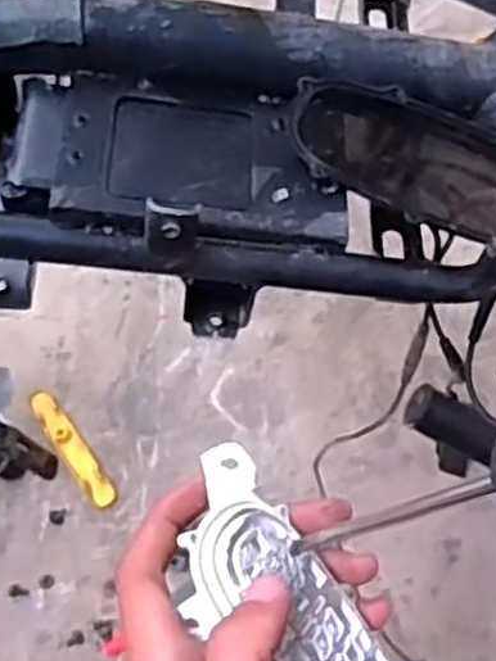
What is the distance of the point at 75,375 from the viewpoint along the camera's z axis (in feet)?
3.126

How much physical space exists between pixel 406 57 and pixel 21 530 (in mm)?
645

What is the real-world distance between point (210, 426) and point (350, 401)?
142 millimetres

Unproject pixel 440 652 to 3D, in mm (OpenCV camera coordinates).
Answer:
(166, 277, 760)

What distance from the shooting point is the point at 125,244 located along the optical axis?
36.4 centimetres

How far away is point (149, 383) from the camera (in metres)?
0.936

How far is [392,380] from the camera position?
904mm

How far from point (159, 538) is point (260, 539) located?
0.117 feet

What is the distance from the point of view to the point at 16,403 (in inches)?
37.15

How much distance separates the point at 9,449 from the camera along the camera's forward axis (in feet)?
2.744

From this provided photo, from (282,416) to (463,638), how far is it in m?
0.267

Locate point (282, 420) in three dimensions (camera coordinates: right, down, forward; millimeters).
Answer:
(36, 89, 887)

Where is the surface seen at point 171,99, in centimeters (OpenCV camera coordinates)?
(-3.2, -10.1, 39.3)

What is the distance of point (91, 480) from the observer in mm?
891

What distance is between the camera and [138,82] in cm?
39.4

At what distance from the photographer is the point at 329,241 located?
37.2 centimetres
